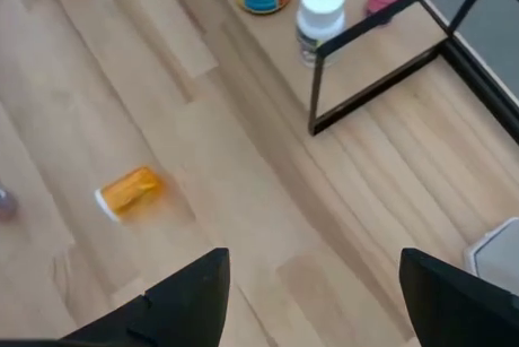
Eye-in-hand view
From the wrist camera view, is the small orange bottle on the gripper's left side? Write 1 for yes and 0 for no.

1

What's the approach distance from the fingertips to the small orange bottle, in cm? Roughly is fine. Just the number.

31

